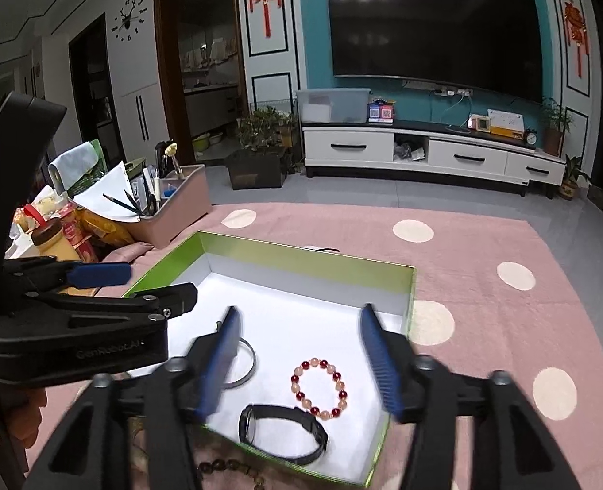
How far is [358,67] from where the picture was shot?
1607 mm

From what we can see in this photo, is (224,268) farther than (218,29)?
No

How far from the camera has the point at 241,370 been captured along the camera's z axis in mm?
250

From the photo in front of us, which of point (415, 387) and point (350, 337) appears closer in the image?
point (415, 387)

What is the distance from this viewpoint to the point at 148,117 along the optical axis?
2.252 meters

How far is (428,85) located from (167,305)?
2.115 m

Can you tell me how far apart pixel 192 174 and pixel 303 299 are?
343 millimetres

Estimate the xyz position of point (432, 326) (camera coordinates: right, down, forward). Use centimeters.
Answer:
(14.9, 9.3, 27.7)

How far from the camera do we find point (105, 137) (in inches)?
118.13

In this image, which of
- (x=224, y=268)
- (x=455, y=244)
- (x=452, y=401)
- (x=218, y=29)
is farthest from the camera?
(x=218, y=29)

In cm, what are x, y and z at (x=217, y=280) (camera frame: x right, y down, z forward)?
(-11.9, 5.0, 37.1)

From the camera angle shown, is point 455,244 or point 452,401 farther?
point 455,244

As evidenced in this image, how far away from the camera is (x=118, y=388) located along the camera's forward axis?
6.7cm

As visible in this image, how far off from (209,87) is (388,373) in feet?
12.062

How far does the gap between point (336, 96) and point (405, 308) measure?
5.326 feet

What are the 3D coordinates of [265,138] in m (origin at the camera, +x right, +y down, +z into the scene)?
(-0.260, -0.772, 1.871)

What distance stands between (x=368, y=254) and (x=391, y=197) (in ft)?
4.279

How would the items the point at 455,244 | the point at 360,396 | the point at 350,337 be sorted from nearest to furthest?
the point at 360,396
the point at 350,337
the point at 455,244

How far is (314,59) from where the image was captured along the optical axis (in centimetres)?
168.1

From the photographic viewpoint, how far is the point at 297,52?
1656 mm

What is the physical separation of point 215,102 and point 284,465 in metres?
3.783

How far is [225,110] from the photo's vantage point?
11.077 feet

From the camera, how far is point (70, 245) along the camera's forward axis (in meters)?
0.323
